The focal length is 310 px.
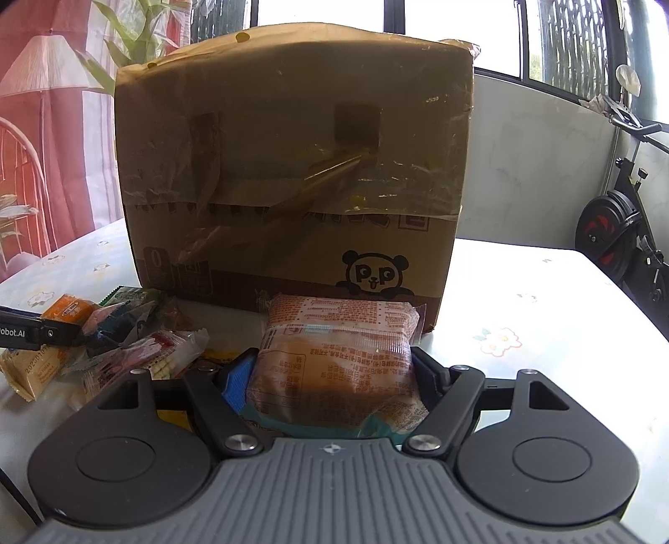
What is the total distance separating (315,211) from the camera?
0.204 m

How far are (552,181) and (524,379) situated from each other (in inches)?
70.09

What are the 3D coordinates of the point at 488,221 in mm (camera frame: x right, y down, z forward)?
(822, -293, 1492)

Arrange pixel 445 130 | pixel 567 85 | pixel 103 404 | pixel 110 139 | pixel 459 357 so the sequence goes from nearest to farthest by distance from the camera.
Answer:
pixel 103 404, pixel 445 130, pixel 459 357, pixel 110 139, pixel 567 85

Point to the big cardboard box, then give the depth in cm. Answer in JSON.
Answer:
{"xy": [292, 167], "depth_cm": 19.6}

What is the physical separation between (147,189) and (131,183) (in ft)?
0.078

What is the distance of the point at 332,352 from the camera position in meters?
0.118

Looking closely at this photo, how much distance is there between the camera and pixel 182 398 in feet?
0.269

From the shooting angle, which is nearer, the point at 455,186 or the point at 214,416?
the point at 214,416

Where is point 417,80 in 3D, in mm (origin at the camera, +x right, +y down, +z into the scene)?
(50, -116, 155)

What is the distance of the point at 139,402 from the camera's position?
0.213ft

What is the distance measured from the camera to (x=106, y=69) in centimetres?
42.9

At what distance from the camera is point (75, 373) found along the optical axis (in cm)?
16.5

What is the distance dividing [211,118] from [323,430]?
0.678ft

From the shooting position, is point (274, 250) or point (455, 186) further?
point (274, 250)

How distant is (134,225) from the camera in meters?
0.253

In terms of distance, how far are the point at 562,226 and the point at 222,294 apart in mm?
1858

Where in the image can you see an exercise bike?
[618,234]

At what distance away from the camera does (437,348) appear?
22.5 cm

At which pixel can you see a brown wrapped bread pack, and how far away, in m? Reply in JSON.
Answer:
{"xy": [338, 356], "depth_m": 0.117}
